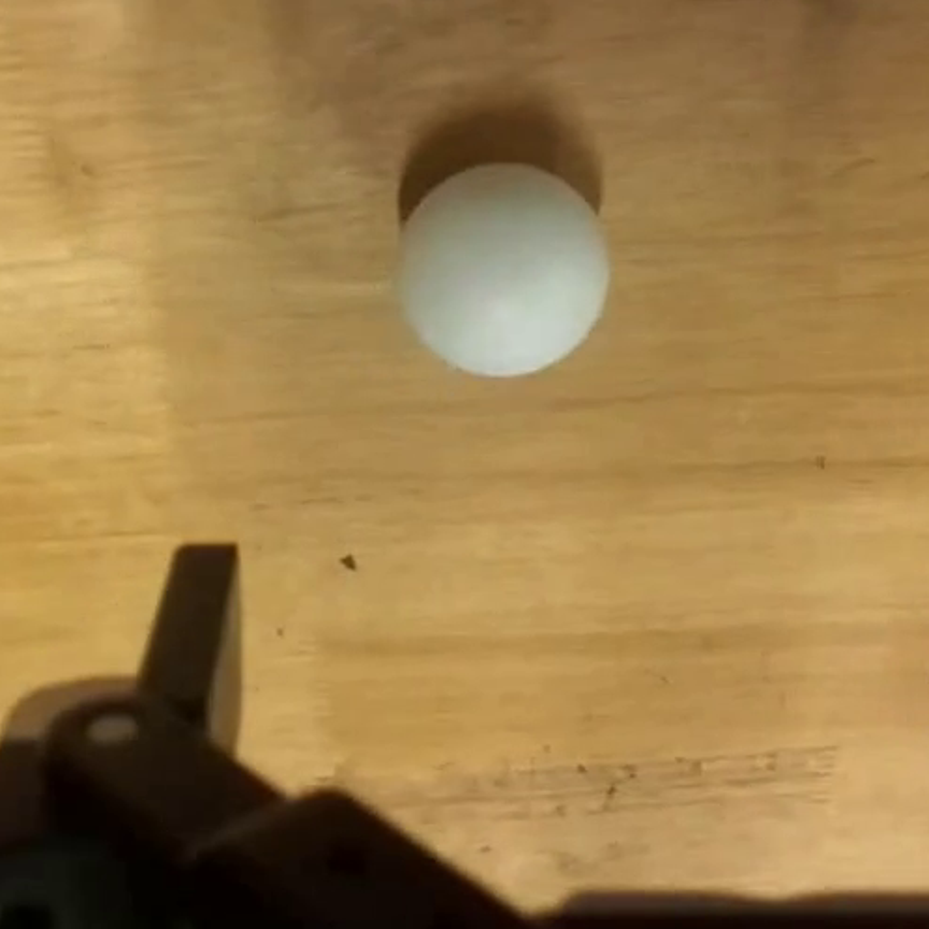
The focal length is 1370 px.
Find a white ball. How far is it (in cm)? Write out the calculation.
Pixel: (507, 268)
Opposite edges: (399, 271), (608, 271)
Size in pixels = 608 − 399 = 209 px
True size ≈ 3.8 cm
Distance from the camera = focal length × true size / size in pixels = 1370 × 3.8 / 209 = 24.9 cm
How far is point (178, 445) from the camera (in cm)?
30.9
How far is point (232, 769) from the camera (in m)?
0.109
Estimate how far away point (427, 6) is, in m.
0.254
